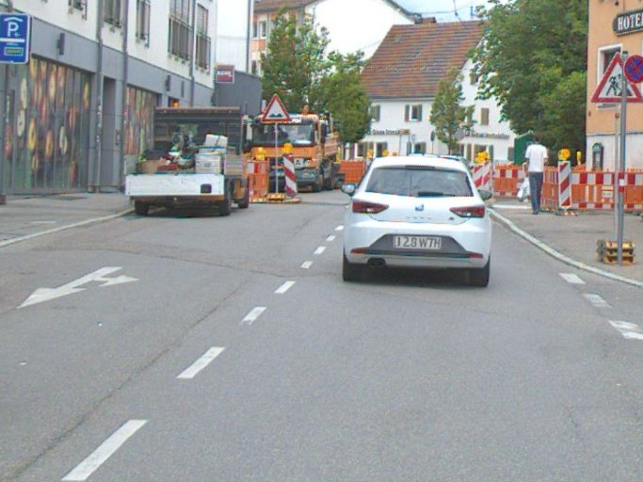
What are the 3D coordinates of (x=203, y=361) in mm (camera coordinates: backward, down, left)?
(-11164, 814, 829)

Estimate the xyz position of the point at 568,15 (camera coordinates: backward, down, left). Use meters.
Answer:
(-53.64, -7.70, -8.81)

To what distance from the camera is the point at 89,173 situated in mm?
41911

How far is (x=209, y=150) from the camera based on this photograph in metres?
33.3

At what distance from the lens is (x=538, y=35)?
176 ft

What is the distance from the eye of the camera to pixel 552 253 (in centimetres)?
2486

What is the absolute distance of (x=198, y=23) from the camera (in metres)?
57.3

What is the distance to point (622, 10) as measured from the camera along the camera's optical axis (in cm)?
3886

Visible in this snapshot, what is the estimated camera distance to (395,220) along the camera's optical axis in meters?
16.9

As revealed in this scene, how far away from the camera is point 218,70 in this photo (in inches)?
2441

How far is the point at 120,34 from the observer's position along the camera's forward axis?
4457 centimetres

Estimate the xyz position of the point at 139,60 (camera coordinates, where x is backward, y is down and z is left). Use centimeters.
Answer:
(-4718, -527, 551)
